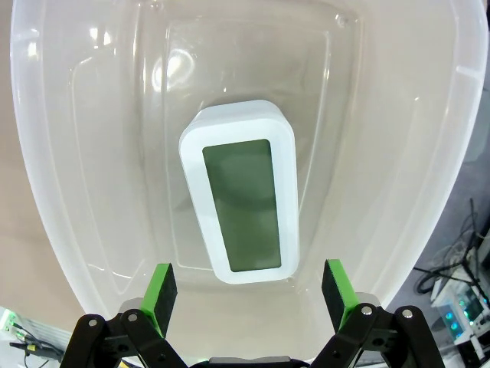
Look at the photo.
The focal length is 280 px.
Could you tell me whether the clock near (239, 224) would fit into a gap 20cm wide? Yes
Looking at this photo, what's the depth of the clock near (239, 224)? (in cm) 19.2cm
